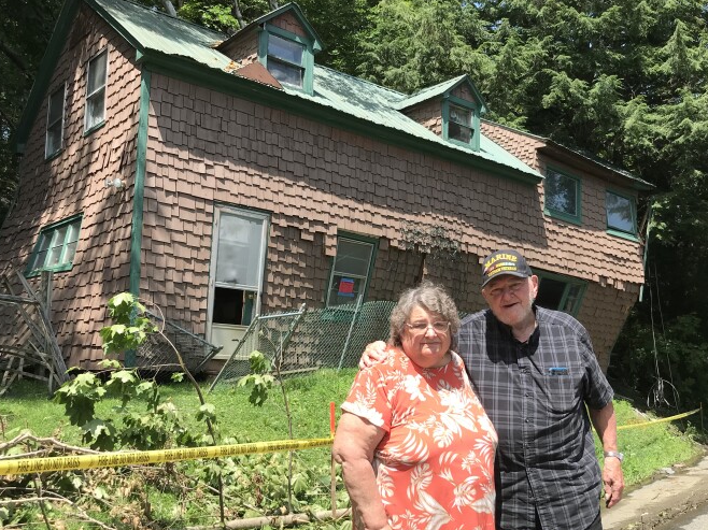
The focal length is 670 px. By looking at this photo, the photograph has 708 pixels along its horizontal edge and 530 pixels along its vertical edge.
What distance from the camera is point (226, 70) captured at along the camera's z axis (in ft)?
37.1

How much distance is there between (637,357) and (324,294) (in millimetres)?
11796

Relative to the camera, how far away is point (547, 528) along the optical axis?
2744mm

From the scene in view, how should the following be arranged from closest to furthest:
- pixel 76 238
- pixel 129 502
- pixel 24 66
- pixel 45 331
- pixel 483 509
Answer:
pixel 483 509, pixel 129 502, pixel 45 331, pixel 76 238, pixel 24 66

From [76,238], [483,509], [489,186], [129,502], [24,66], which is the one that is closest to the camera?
[483,509]

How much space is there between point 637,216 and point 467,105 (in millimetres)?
6352

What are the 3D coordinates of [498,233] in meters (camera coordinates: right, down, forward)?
(3.13, -0.67, 14.35)

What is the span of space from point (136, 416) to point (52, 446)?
24.0 inches

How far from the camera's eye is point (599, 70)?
1849cm

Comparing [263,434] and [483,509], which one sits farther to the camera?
[263,434]

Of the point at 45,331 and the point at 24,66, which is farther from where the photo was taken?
the point at 24,66

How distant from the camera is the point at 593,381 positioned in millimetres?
3021

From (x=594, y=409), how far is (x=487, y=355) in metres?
0.60

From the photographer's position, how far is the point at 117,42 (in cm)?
1165

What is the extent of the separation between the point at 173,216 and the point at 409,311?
8.21 m

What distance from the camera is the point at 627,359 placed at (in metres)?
19.6

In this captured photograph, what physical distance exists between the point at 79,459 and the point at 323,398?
532 centimetres

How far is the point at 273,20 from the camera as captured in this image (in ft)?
40.7

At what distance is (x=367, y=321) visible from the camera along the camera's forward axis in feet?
33.4

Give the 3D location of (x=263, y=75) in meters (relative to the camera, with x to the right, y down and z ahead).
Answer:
(-1.54, -3.24, 11.78)

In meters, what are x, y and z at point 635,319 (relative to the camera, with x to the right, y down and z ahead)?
(8.87, 1.73, 20.62)

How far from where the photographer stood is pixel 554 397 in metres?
2.89

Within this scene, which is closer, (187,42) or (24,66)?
(187,42)
